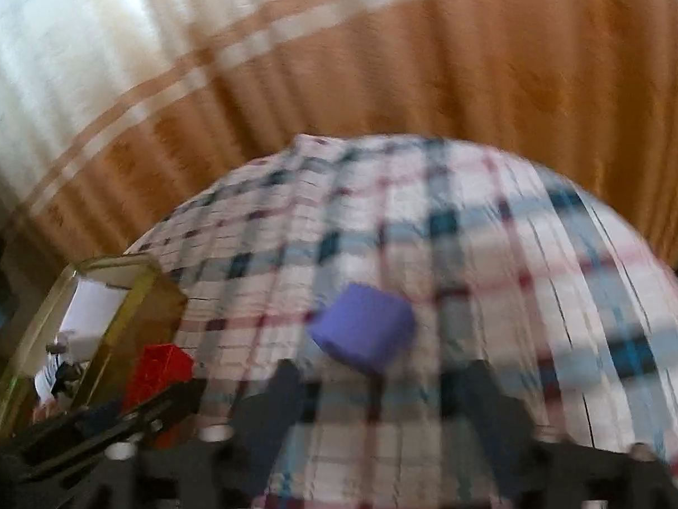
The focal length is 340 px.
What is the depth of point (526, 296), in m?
0.159
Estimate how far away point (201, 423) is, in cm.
16.9
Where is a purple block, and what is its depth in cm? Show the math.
Pixel: (368, 324)
Opposite edges: (336, 299), (396, 354)
Apparent size = sqrt((396 - 336)^2 + (354 - 299)^2) = 81 px
True size ≈ 4.2 cm
Distance from the camera = focal length * true size / apparent size = 340 * 4.2 / 81 = 17.6 cm
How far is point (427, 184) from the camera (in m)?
0.242
